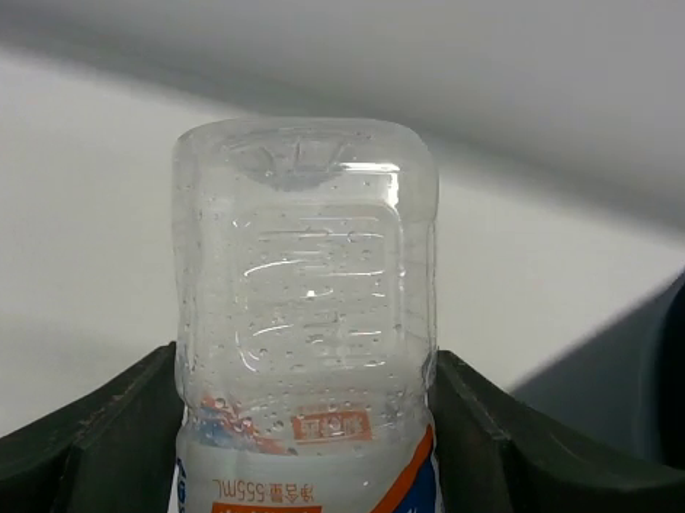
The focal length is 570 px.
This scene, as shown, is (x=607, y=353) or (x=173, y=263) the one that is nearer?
(x=607, y=353)

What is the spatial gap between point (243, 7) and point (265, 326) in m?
0.412

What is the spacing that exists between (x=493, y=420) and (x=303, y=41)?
461 mm

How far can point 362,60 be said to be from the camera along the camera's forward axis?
1.663 ft

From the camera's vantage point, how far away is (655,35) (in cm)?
45.3

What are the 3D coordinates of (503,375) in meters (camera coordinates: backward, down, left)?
(-0.445, 0.094, -0.127)

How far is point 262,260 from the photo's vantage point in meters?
0.144

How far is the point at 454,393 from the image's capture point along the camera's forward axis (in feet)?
0.381

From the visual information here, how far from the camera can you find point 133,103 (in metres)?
0.478

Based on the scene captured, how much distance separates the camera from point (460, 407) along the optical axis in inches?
4.34

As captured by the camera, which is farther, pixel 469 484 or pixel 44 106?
pixel 44 106

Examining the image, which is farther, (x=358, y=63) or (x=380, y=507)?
(x=358, y=63)

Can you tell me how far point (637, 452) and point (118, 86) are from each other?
1.525ft

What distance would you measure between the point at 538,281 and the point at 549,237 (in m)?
0.052

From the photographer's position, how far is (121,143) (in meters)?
0.455

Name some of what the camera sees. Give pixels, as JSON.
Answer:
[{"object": "orange-label bottle", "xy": [304, 305]}]

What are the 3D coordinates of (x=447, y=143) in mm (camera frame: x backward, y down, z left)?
(-567, -110, -102)

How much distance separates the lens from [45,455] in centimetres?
7.7
